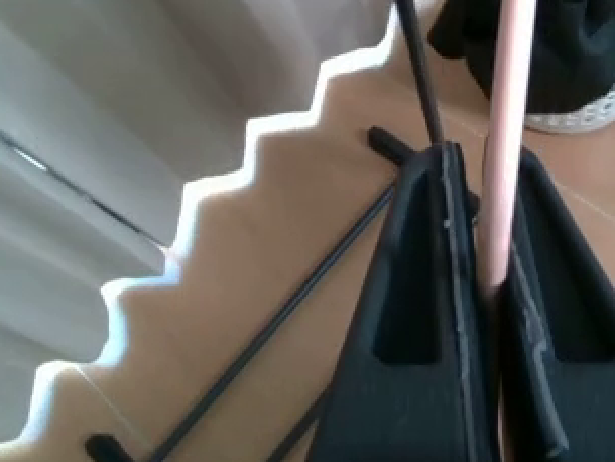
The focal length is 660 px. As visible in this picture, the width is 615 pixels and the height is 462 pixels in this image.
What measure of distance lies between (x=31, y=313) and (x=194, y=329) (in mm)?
280

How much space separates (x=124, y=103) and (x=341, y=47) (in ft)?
1.703

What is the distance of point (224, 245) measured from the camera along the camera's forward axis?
1.368 meters

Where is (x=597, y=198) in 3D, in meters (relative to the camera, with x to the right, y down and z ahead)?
(0.545, -0.060, 1.176)

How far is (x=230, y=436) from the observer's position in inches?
48.09

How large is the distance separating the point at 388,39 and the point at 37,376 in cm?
97.2

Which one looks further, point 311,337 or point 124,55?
point 311,337

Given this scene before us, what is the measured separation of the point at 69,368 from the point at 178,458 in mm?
290

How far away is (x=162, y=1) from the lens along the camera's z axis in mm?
1060

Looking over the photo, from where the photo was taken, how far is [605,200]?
1170 mm

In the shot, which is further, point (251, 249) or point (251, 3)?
point (251, 249)

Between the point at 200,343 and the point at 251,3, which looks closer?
the point at 251,3

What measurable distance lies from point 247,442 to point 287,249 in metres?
0.360

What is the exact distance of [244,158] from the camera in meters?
1.396

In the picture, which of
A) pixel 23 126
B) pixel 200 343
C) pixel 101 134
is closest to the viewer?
pixel 23 126

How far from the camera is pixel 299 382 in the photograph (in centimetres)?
121.9

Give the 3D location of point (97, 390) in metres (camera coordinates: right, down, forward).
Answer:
(-0.380, 0.293, 1.327)

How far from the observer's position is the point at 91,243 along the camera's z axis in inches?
46.18

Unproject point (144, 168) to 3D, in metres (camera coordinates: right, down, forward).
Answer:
(-0.278, -0.112, 1.213)

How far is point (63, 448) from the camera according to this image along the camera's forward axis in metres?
1.304

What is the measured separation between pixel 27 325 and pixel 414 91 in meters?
0.833

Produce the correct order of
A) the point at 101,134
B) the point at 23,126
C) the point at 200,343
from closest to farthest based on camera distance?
1. the point at 23,126
2. the point at 101,134
3. the point at 200,343

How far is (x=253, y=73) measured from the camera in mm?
1263
